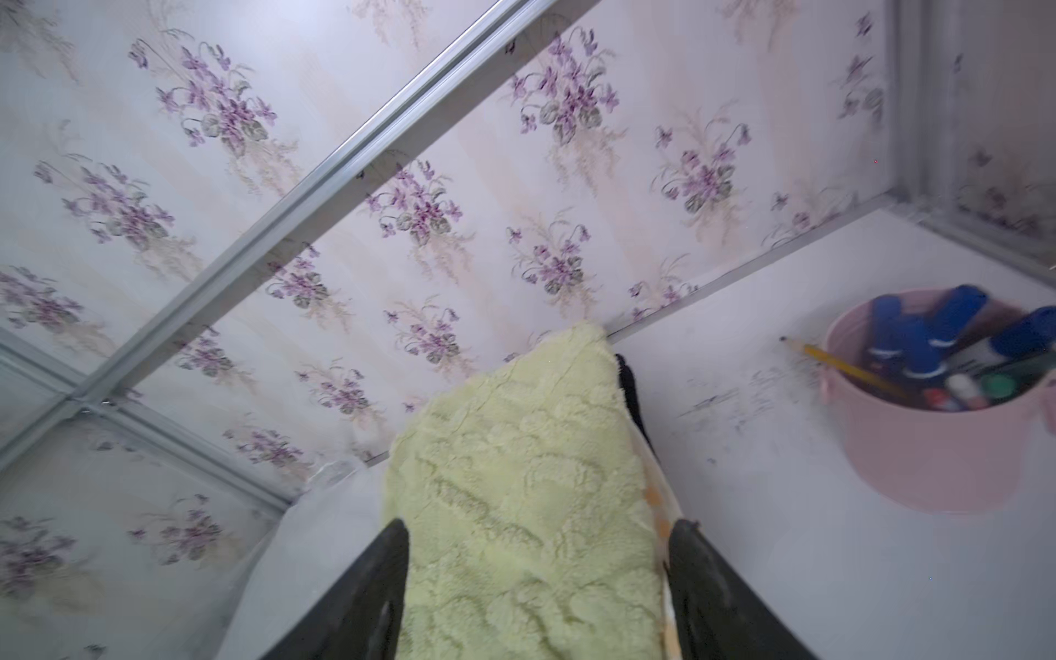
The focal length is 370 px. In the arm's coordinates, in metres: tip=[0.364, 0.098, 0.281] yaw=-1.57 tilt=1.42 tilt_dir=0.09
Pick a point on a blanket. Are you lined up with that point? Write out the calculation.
Blanket: at (540, 549)
Going straight down, the gripper lands: below the picture
Offset right in the picture ≈ -0.084 m
Offset up in the picture ≈ 0.074 m
Picture right, in the arm's axes = (cos(yaw), sin(yaw)) = (cos(-1.57), sin(-1.57)) = (0.001, -1.000)
Picture up, in the arm's axes = (-sin(yaw), cos(yaw)) = (1.000, 0.001)
Move = offset right × picture right + offset up × picture up = -0.084 × (0.001, -1.000) + 0.074 × (1.000, 0.001) = (0.074, 0.084) m
Target = tip + move = (0.364, 0.098) + (0.074, 0.084) = (0.438, 0.182) m
Distance to move = √(0.074² + 0.084²) = 0.112 m
Lined up (within 0.02 m)? 0.112 ≥ 0.02, so no
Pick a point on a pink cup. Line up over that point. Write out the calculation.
Pink cup: at (936, 439)
Going straight down, the gripper lands: below the picture
Offset right in the picture ≈ 0.158 m
Offset up in the picture ≈ 0.089 m
Picture right, in the arm's axes = (cos(yaw), sin(yaw)) = (cos(-1.57), sin(-1.57)) = (0.001, -1.000)
Picture up, in the arm's axes = (-sin(yaw), cos(yaw)) = (1.000, 0.001)
Move = offset right × picture right + offset up × picture up = 0.158 × (0.001, -1.000) + 0.089 × (1.000, 0.001) = (0.089, -0.158) m
Target = tip + move = (0.364, 0.098) + (0.089, -0.158) = (0.453, -0.060) m
Distance to move = √(0.089² + (-0.158)²) = 0.181 m
Lined up already (within 0.02 m)? 0.181 ≥ 0.02, so no
